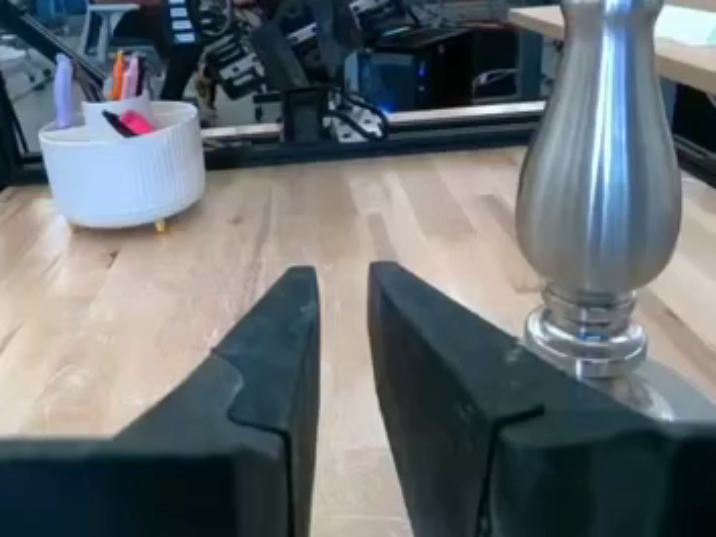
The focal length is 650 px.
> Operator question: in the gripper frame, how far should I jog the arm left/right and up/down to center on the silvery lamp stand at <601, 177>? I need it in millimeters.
You'd move 100 millimeters to the right and 20 millimeters down.
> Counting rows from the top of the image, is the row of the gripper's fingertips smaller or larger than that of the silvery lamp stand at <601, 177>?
The row number is larger for the gripper's fingertips.
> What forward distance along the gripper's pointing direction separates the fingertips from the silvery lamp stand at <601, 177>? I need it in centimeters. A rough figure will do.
Still 12 centimeters.
